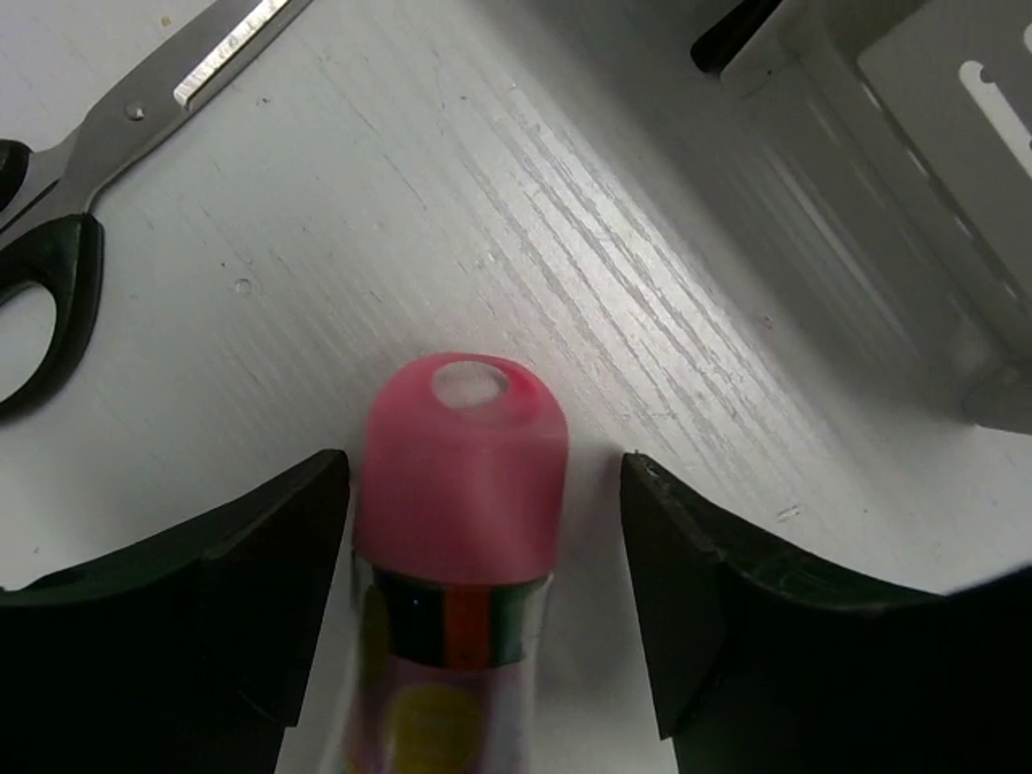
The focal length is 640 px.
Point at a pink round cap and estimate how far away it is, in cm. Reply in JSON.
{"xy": [468, 439], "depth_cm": 12.8}
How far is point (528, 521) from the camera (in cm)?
13.3
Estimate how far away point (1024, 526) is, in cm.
15.8
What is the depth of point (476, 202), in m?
0.146
